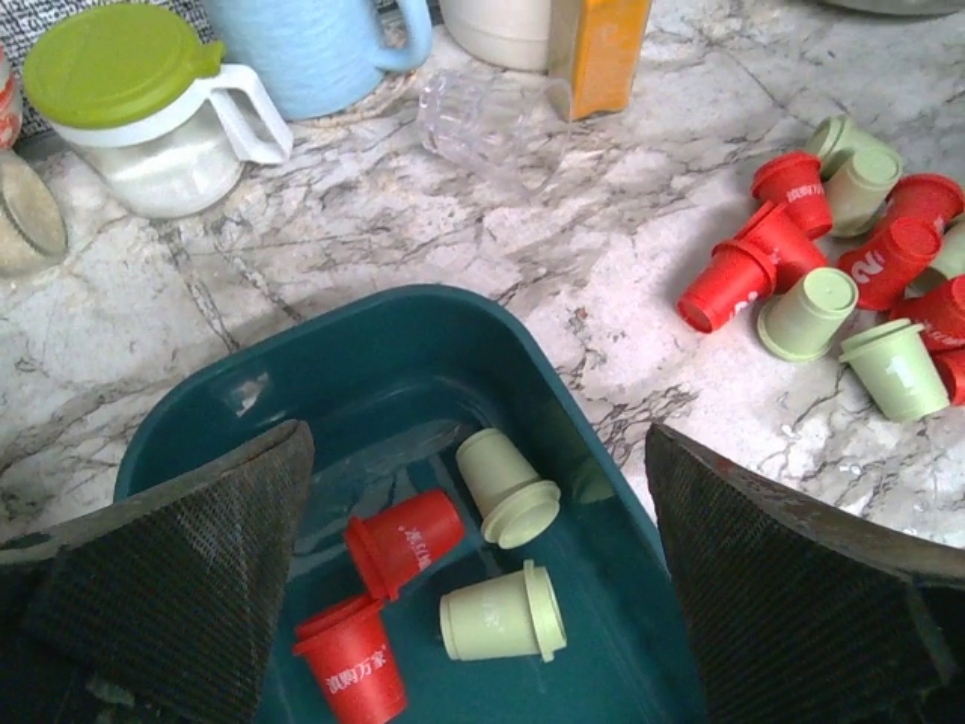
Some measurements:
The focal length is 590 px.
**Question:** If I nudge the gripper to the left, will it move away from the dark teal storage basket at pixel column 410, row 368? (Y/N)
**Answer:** N

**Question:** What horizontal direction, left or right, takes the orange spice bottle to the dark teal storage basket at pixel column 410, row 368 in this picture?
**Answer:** Left

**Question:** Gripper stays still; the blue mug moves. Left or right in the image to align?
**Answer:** Right

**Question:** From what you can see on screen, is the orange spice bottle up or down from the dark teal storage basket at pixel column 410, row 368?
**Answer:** Up

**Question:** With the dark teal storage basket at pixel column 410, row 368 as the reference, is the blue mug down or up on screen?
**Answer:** Up

